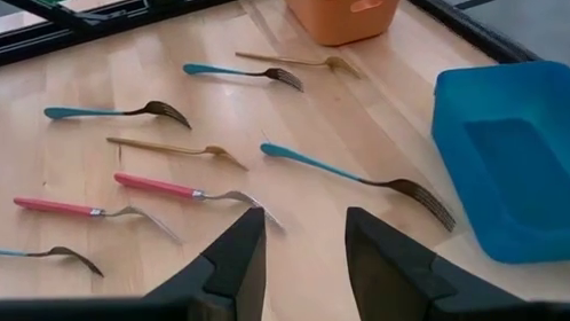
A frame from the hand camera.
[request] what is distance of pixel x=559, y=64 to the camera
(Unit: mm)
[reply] about 369 mm
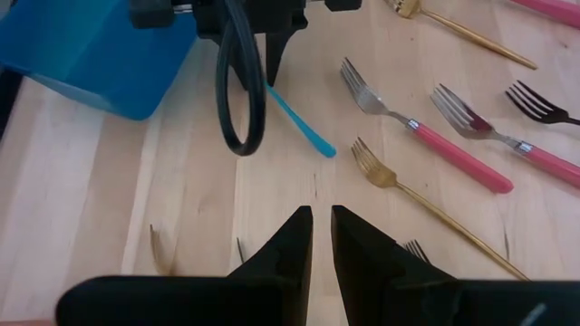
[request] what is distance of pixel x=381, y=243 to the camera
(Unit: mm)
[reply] about 74 mm
